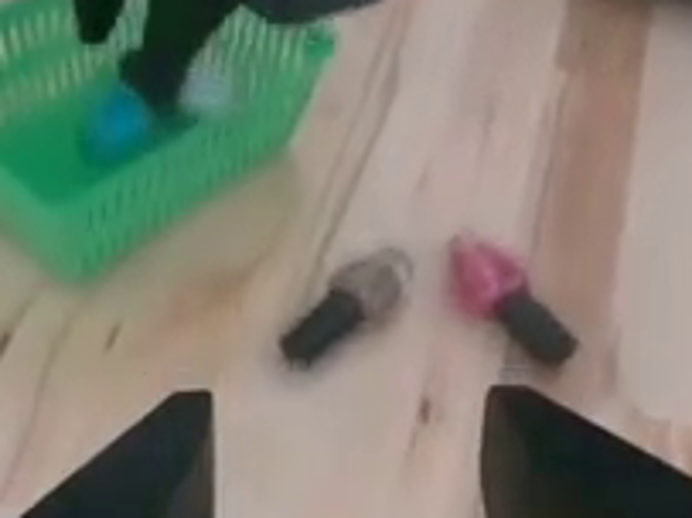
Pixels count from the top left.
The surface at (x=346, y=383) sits 40.8cm from the camera.
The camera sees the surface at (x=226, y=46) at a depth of 49.0cm.
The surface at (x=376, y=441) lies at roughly 39.4cm from the camera.
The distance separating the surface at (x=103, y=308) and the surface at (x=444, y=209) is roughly 15.1cm.
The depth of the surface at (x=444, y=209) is 47.4cm.
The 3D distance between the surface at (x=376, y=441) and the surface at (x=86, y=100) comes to 20.8cm.
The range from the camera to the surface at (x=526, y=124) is 51.9cm.
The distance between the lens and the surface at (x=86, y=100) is 48.7cm.
